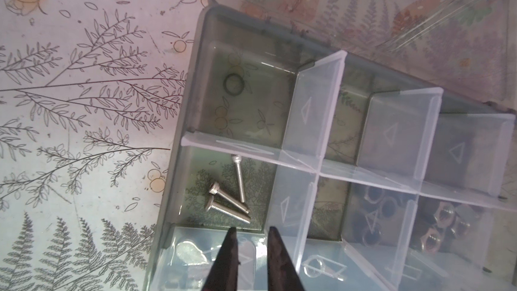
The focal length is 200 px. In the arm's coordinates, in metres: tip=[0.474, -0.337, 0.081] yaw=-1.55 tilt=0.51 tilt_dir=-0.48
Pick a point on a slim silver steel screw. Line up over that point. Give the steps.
Slim silver steel screw: at (215, 190)
Spot straight below the gripper: (235, 189)
Error right in the picture ≈ -0.015 m
Error up in the picture ≈ 0.002 m
Picture right, in the arm's axes = (cos(yaw), sin(yaw)) = (cos(-1.55), sin(-1.55)) = (0.021, -1.000)
Picture up, in the arm's axes = (-sin(yaw), cos(yaw)) = (1.000, 0.021)
Move = error right × picture right + error up × picture up = -0.015 × (0.021, -1.000) + 0.002 × (1.000, 0.021) = (0.002, 0.015) m
Goal = tip + move = (0.474, -0.337) + (0.002, 0.015) = (0.476, -0.322) m
Length of the move = √(0.002² + 0.015²) = 0.015 m
Already lined up (within 0.02 m)? 0.015 < 0.02, so yes
